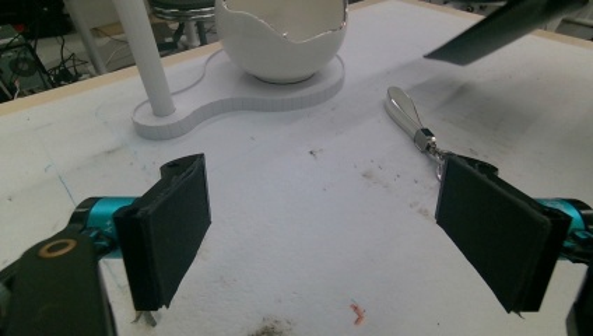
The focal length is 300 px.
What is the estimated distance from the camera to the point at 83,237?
0.07 meters

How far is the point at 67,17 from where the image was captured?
2084 mm

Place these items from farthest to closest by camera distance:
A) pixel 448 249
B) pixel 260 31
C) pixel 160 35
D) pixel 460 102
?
pixel 160 35, pixel 460 102, pixel 260 31, pixel 448 249

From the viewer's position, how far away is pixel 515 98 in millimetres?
342

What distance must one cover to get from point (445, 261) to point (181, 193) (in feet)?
0.57

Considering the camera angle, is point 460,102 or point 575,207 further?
point 460,102

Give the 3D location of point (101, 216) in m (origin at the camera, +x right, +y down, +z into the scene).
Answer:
(-0.050, 0.013, 0.077)

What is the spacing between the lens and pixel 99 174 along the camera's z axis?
242mm

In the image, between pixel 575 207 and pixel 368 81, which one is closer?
pixel 575 207

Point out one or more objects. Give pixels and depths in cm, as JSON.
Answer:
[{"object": "strap", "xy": [404, 108], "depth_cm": 29.5}]

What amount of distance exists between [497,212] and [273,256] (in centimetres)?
13.9

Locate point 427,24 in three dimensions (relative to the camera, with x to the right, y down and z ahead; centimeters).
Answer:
(23.0, -24.8, 52.4)

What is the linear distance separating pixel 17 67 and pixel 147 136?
1416 mm

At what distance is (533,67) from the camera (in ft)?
1.32

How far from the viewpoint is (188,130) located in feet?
0.93

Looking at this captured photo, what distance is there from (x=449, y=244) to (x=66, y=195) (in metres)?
0.28

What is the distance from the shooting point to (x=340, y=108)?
32.0 cm

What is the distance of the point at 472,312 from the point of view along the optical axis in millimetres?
168
